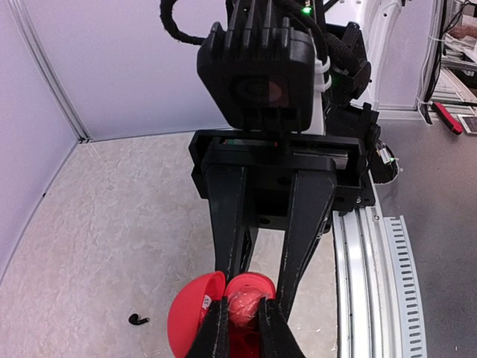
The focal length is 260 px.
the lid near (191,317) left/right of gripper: left
